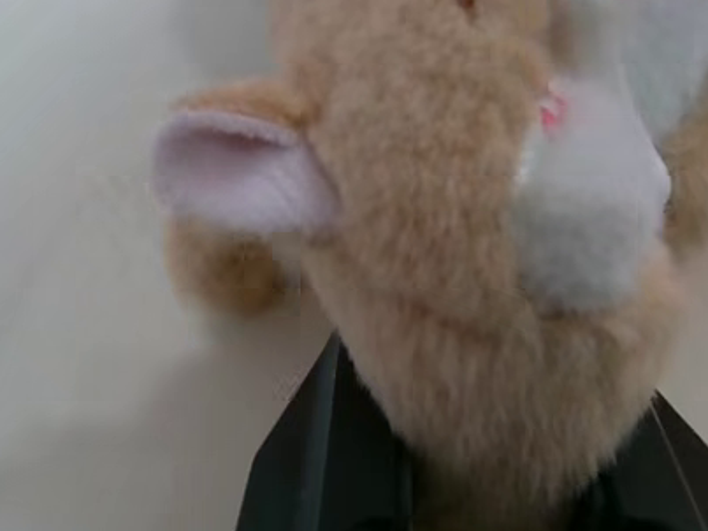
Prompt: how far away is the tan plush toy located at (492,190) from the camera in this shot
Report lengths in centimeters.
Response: Maybe 5.8 centimeters.

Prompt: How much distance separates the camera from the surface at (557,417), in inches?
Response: 2.3 inches from the camera.

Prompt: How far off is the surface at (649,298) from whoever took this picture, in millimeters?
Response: Estimated at 60 millimeters.

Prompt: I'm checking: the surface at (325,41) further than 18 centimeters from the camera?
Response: no

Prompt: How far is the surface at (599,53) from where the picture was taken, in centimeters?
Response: 6.8 centimeters from the camera.

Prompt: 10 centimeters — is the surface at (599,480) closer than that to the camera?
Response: yes

